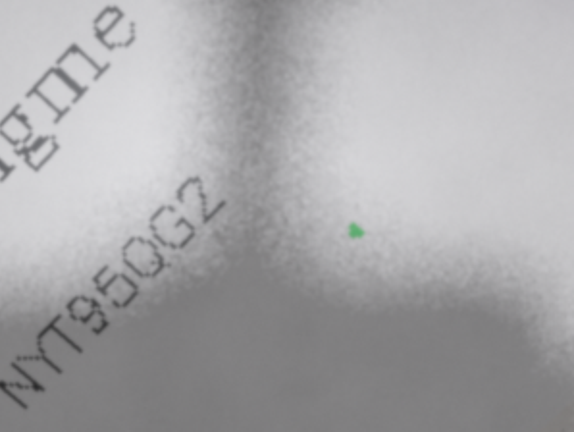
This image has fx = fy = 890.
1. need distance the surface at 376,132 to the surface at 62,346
6.4 centimeters
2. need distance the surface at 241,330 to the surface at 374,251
2.7 centimeters
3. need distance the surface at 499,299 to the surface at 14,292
8.3 centimeters
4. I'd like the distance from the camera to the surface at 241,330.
15.2 centimeters
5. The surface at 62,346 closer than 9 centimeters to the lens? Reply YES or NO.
NO
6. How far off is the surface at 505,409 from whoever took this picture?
15.8 centimeters
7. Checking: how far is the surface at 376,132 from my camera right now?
14.7 centimeters
